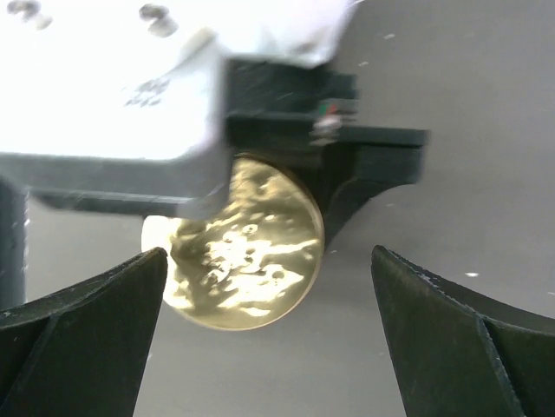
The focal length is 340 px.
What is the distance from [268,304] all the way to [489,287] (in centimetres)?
15.3

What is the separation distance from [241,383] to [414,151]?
0.202m

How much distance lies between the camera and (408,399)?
0.357ft

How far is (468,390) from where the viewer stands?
0.246ft

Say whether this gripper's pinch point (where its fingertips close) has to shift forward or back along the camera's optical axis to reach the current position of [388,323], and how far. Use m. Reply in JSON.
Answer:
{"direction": "back", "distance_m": 0.022}

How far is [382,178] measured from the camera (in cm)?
11.0

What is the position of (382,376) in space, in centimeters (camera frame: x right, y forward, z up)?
(7.2, 22.9, -11.2)

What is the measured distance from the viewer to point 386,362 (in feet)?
0.748

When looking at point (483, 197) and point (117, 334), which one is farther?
point (483, 197)

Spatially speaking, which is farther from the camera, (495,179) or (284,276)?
(495,179)

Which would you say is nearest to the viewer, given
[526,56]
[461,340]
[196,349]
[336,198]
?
[461,340]

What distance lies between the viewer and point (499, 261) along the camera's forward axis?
0.214m

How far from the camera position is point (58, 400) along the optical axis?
0.076 metres

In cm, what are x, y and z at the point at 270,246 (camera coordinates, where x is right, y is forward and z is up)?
(-0.3, 15.3, -1.6)

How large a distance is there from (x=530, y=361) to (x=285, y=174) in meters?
0.111

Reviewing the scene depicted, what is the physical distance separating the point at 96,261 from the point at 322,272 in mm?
154

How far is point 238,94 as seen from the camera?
2.13 inches

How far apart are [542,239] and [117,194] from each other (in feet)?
0.805

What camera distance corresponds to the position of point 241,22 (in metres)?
0.049

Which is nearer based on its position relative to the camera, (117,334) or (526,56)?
(117,334)

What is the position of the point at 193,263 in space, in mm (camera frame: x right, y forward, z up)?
(-38, 156, -24)

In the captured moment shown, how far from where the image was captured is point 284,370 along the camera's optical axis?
234 millimetres

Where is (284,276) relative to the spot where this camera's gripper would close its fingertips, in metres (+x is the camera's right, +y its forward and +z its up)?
(0.007, 0.006, -0.009)

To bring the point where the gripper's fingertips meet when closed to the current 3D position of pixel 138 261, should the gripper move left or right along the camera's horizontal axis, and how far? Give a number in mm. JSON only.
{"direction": "left", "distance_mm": 48}

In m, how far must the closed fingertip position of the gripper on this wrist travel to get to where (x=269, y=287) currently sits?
0.016

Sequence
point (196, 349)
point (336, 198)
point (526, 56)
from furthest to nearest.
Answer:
point (196, 349) → point (526, 56) → point (336, 198)
